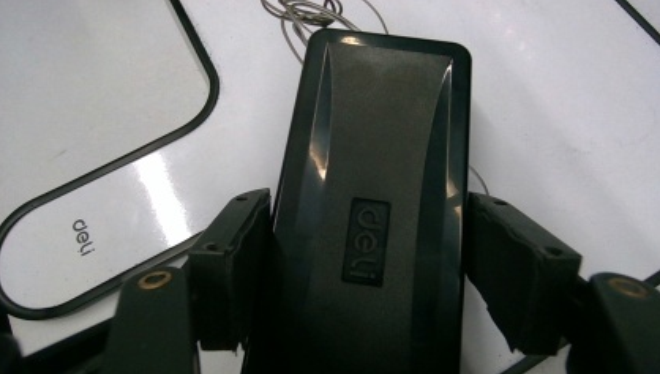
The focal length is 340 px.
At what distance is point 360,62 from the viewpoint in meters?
0.09

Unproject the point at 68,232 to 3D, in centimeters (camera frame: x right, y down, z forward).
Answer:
(-8.9, 1.6, 11.6)

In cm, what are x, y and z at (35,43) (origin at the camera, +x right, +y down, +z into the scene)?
(-12.3, -6.0, 14.3)

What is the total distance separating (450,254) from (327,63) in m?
0.06

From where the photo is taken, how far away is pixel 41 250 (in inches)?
4.51

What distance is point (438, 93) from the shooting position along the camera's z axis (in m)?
0.09

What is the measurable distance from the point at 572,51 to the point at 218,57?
5.46 inches

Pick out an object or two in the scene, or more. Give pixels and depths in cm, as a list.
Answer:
- glossy black rectangular eraser (373, 194): 8.0 cm

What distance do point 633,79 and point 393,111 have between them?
0.360 ft

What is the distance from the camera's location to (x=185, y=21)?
141 mm

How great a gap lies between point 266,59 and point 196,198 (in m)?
0.06

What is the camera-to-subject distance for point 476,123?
0.12 metres

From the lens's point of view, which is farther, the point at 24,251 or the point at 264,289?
the point at 24,251

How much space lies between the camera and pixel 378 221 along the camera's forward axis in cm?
7.8

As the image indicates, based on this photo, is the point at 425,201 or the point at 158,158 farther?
the point at 158,158

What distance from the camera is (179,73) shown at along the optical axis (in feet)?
0.45

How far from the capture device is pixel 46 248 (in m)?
0.12
